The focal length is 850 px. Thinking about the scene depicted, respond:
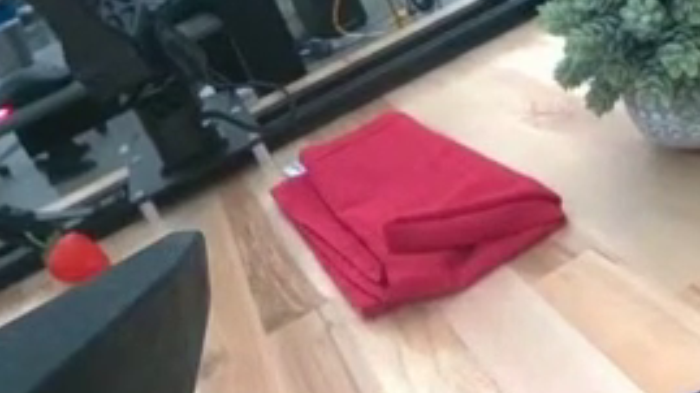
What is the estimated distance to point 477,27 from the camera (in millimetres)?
801

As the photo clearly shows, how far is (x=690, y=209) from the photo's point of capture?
1.396 ft

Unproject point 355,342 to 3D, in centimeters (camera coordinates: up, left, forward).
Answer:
(-7.6, -0.4, 45.5)

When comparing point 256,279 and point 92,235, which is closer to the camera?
point 256,279

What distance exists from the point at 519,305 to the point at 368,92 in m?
0.405

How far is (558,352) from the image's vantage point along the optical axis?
380mm

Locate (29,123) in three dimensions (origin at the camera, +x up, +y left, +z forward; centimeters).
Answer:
(9.4, 40.2, 108.3)

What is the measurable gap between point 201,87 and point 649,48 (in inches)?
17.60

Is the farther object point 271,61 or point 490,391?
point 271,61

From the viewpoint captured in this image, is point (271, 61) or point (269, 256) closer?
point (269, 256)

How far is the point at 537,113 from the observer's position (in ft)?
1.976

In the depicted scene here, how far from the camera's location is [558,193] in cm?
49.7

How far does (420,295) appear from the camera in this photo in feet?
1.488

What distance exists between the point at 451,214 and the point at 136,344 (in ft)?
1.277

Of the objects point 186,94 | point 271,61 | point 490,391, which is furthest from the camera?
point 271,61

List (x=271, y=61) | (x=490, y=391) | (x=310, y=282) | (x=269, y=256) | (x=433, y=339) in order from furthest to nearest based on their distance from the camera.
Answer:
(x=271, y=61), (x=269, y=256), (x=310, y=282), (x=433, y=339), (x=490, y=391)

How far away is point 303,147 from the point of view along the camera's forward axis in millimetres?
748

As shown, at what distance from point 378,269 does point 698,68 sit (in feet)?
0.670

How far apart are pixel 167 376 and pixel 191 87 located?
0.667 m

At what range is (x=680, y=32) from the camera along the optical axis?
391 mm

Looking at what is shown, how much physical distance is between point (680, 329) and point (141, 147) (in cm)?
62.6

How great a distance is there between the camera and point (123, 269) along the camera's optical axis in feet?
0.309

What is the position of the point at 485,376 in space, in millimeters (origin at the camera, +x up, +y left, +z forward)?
(-80, -62, 387)
